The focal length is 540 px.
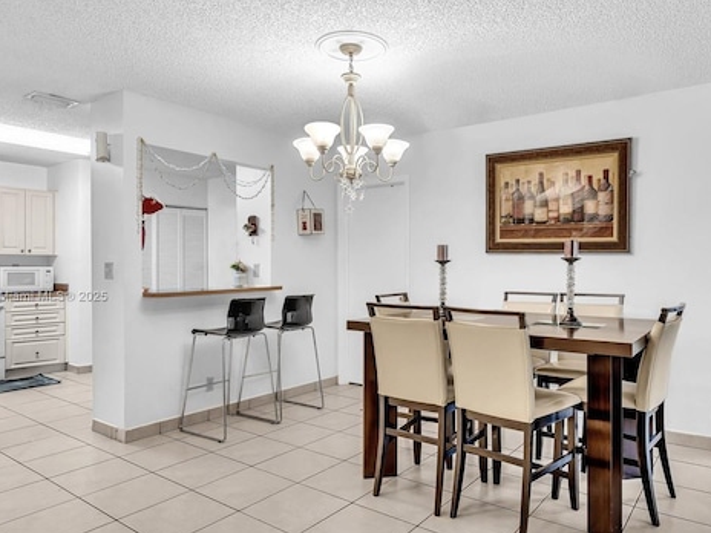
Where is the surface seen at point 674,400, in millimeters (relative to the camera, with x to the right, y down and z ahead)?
(2241, 938, 3549)

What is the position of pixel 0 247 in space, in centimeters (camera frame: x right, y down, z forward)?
(-383, -19, 624)

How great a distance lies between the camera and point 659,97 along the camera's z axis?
365cm

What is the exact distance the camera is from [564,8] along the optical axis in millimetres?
2527

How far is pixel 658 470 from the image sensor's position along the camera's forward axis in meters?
3.03

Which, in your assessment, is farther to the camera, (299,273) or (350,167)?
(299,273)

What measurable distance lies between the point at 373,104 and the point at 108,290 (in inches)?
92.7

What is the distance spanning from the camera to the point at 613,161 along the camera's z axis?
12.5ft

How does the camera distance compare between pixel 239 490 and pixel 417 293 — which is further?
pixel 417 293

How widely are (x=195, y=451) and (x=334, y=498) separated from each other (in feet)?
4.22

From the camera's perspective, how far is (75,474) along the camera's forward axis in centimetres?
325

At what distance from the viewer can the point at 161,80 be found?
3694mm

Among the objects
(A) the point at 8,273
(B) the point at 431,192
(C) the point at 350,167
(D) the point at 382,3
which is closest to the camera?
(D) the point at 382,3

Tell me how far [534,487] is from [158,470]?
2.20 meters

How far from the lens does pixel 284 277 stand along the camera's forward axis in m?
5.05

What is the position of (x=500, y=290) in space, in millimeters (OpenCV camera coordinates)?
(1212, 199, 4391)

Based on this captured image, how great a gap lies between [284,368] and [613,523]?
3.36 metres

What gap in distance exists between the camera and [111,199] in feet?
13.3

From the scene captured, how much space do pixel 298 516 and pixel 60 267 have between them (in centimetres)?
534

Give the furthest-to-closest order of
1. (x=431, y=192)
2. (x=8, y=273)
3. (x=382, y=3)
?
(x=8, y=273), (x=431, y=192), (x=382, y=3)

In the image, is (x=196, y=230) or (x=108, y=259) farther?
(x=196, y=230)

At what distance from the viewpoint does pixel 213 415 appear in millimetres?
4444

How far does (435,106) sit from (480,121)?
0.59 metres
